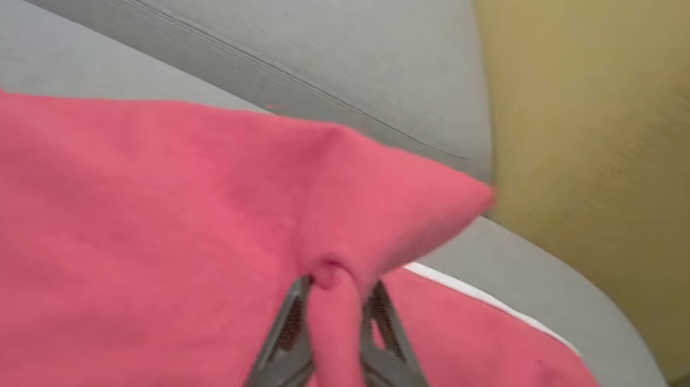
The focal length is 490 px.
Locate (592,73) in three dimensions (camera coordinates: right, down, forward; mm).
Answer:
(226, -109, 467)

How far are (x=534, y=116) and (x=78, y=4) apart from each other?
43.0cm

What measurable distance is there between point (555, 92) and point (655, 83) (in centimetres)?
11.2

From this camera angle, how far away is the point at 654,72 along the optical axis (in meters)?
0.403

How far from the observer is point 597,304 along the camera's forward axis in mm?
388

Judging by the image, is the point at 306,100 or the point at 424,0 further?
the point at 424,0

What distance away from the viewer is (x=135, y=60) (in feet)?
1.017

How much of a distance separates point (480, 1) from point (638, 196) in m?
0.566

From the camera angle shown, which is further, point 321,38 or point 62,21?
point 321,38

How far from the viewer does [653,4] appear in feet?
1.422

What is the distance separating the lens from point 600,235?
44.4 cm

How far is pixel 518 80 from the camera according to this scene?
0.590m

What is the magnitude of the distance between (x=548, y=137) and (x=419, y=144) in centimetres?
12.5

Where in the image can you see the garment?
(24, 268)

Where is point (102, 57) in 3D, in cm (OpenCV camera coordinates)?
(-14.2, -7.9, 29.2)

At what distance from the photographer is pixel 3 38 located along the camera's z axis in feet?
0.841

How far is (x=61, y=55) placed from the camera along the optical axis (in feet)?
0.885

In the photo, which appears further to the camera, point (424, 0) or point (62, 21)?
point (424, 0)
